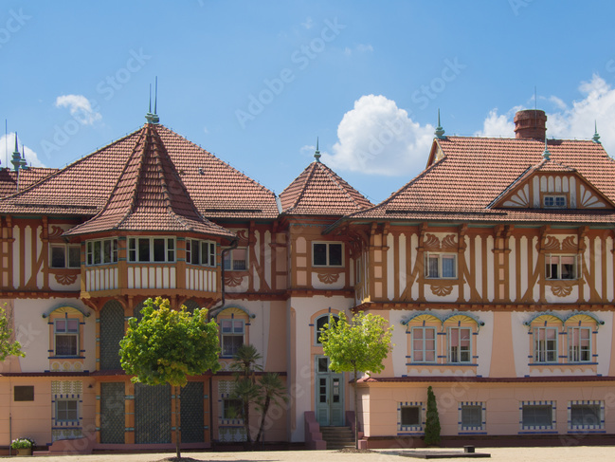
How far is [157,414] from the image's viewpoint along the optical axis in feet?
118

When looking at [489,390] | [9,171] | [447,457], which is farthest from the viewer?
[9,171]

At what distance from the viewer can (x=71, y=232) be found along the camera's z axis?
3621 cm

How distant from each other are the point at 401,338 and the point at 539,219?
23.2ft

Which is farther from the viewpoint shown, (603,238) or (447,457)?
(603,238)

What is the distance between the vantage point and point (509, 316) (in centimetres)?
3632

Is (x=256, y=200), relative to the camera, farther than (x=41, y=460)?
Yes

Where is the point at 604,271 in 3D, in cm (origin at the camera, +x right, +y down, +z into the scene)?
(1181, 162, 3709)

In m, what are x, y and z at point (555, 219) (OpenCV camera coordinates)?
(9.61, -0.44, 36.18)

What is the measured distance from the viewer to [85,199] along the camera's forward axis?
38666 millimetres

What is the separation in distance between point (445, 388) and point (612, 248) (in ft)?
29.1

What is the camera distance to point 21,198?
37.9 m

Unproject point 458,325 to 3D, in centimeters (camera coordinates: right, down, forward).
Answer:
(581, 365, 3604)

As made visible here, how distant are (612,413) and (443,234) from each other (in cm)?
965

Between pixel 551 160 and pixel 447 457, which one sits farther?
pixel 551 160

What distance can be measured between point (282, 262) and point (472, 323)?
8432mm

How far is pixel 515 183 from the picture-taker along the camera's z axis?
123 feet

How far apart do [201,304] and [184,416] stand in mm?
4392

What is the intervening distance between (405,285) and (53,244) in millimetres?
14081

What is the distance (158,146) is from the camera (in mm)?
38143

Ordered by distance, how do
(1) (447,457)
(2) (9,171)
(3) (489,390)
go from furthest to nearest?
(2) (9,171) > (3) (489,390) > (1) (447,457)

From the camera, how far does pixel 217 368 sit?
101 ft

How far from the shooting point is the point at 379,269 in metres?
35.5
